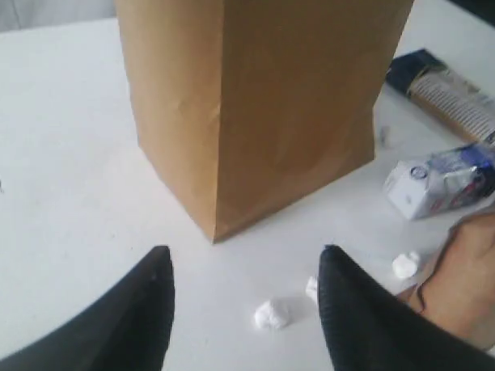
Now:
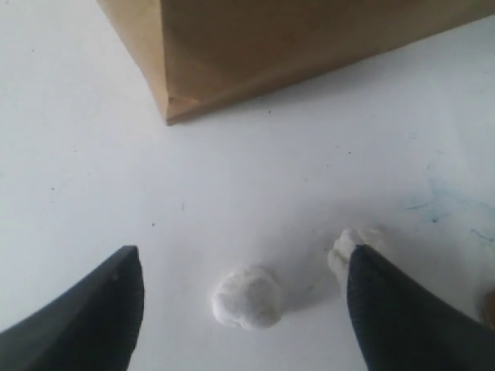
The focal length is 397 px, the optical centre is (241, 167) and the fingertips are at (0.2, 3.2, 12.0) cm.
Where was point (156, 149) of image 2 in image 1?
[209, 257]
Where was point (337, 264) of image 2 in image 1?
[311, 292]
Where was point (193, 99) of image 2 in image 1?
[226, 225]
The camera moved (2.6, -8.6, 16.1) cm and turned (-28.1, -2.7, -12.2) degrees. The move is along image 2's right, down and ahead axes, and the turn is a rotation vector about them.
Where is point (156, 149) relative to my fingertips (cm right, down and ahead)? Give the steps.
Same point in image 1: (209, 257)
Lens distortion: small
With the camera's turn undone = (209, 257) rotated by (28.1, 2.7, 12.2) degrees = (230, 53)
Parallax in y = 53 − 149 = -96 px
Pixels from centre = 53 − 167 = -114 px
Depth = (focal length × move down − pixels from centre × move ahead) / parallax = (397 × (-8.6) − (-114) × 16.1) / (-96) = (-3414.2 − (-1835.4)) / (-96) = -1578.8 / (-96) = 16.4 cm
Right of the camera = (x − centre x) × depth / focal length = (156 − 241) × 16.4 / 397 = -3.5 cm
Down from the camera = (y − centre y) × depth / focal length = (149 − 167) × 16.4 / 397 = -0.7 cm
Offset = (right, down, depth) − fingertips = (-3.5, -0.7, 16.4) − (0.2, 3.2, 12.0) = (-3.7, -3.9, 4.4) cm
Between the fingers? no
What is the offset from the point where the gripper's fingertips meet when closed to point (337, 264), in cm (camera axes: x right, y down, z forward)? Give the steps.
Same point in image 1: (311, 292)
Lens distortion: small
With the camera's turn undone = (311, 292) rotated by (28.1, 2.7, 12.2) degrees = (321, 108)
Parallax in y = 108 − 264 = -156 px
Pixels from centre = 108 − 167 = -59 px
Depth = (focal length × move down − pixels from centre × move ahead) / parallax = (397 × (-8.6) − (-59) × 16.1) / (-156) = (-3414.2 − (-949.9)) / (-156) = -2464.3 / (-156) = 15.8 cm
Right of the camera = (x − centre x) × depth / focal length = (337 − 241) × 15.8 / 397 = 3.8 cm
Down from the camera = (y − centre y) × depth / focal length = (264 − 167) × 15.8 / 397 = 3.9 cm
Offset = (right, down, depth) − fingertips = (3.8, 3.9, 15.8) − (0.2, 3.2, 12.0) = (3.6, 0.7, 3.8) cm
Between the fingers? no
